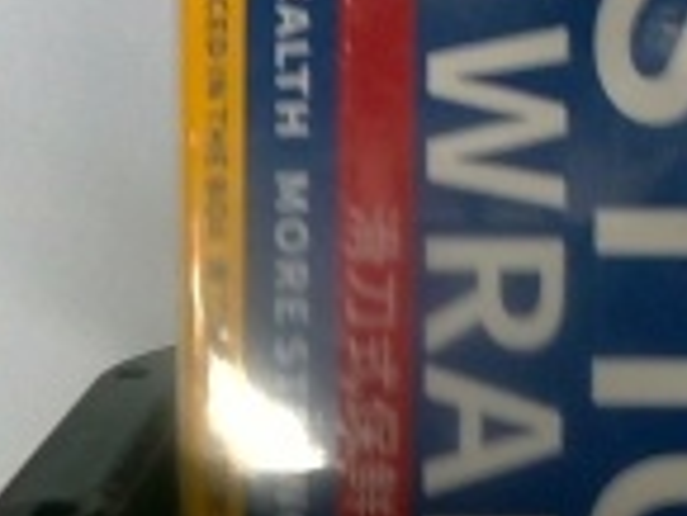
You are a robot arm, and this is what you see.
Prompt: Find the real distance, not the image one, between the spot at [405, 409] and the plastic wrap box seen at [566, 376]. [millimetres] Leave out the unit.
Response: 10

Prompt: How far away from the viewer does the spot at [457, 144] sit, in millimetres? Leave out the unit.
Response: 64

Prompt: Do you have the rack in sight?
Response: nope

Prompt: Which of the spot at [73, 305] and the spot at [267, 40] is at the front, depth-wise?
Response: spot at [267, 40]

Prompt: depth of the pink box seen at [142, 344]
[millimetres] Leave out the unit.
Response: not in view

